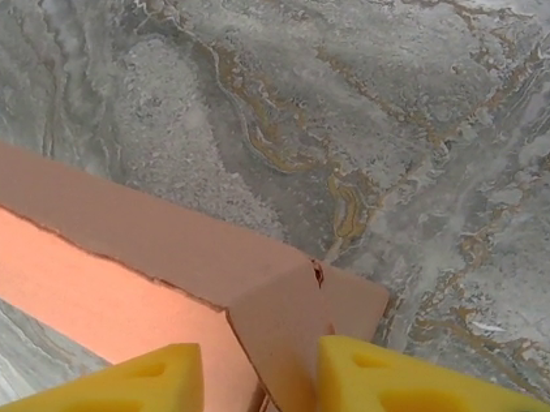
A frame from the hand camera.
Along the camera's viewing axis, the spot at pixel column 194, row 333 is 11.5 centimeters out.
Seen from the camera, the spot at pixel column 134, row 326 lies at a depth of 12.1 centimeters.
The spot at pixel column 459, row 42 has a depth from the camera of 21.9 centimeters.
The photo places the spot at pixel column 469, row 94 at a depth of 21.3 centimeters.
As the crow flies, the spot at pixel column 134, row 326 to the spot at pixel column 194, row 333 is 1.7 centimeters.
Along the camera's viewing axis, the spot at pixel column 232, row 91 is 25.1 centimeters out.
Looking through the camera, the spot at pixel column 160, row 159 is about 25.7 centimeters away.
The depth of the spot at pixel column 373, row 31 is 23.3 centimeters.
